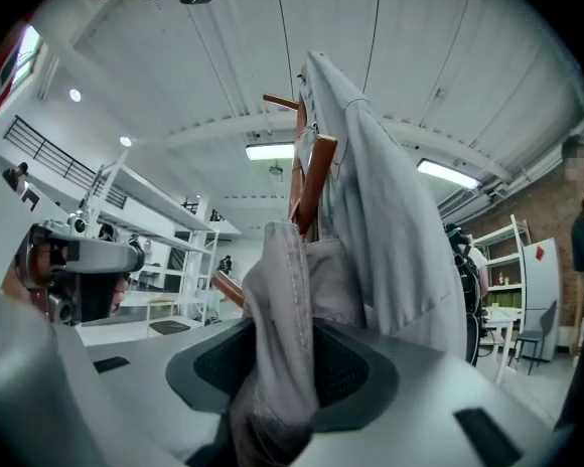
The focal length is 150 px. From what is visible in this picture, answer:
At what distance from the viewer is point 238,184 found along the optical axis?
2940 millimetres

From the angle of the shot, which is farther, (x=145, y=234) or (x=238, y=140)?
(x=238, y=140)

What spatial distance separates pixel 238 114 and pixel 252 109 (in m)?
0.20

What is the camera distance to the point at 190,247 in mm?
2109

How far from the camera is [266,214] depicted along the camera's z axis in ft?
13.75

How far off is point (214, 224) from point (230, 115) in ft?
15.11

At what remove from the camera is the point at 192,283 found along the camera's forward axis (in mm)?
2471

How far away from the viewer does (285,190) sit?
3074 millimetres

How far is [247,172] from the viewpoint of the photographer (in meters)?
2.59

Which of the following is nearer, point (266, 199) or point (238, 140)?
point (238, 140)

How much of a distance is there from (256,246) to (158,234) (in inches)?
177.92

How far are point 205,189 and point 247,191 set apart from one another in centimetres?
98.4

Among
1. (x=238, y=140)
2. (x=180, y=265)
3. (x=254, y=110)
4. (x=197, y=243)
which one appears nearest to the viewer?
(x=254, y=110)

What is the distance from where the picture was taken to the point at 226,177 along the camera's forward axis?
2.72 meters

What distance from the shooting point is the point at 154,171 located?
242.8cm

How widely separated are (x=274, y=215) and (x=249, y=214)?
73.7cm

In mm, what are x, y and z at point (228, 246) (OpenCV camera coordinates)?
(-2589, 504, 5842)

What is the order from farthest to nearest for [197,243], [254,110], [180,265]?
[180,265] → [197,243] → [254,110]

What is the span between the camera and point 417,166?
1526 millimetres

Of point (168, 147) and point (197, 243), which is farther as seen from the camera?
point (197, 243)

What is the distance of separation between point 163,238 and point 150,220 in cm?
305.7

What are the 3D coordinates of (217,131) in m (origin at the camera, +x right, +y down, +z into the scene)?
(-0.878, -1.244, 1.528)

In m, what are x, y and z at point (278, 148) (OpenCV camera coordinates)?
(-0.147, -0.963, 1.591)
